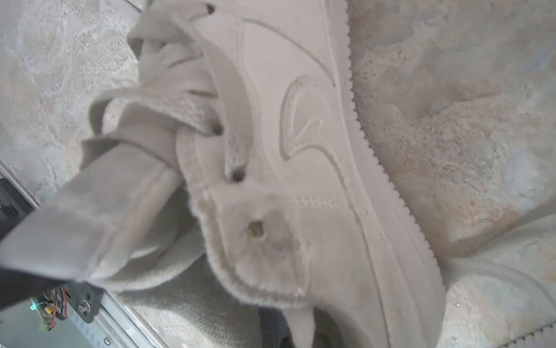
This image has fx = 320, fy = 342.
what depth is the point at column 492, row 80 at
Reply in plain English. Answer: Close to 13.8 centimetres.
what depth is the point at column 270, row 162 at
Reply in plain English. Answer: Close to 10.0 centimetres.
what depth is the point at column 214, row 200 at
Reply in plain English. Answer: Close to 8.3 centimetres.
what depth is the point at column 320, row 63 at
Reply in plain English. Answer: Close to 13.5 centimetres.
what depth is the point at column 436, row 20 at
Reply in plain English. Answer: Close to 14.3 centimetres.
